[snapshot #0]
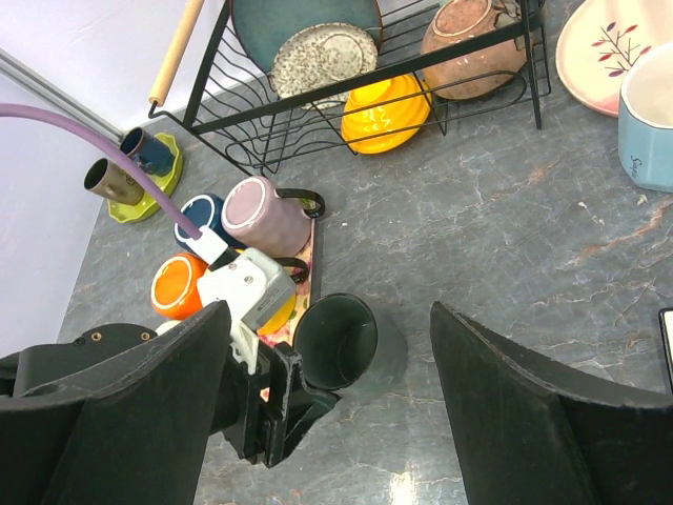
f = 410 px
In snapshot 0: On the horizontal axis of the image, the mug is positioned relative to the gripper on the right.
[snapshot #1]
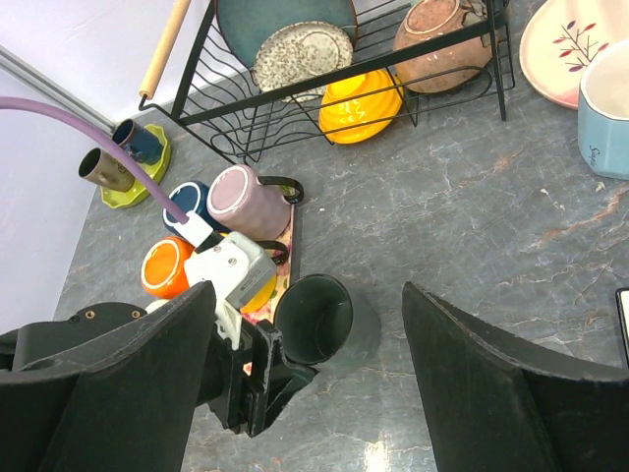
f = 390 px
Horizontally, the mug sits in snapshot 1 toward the right.
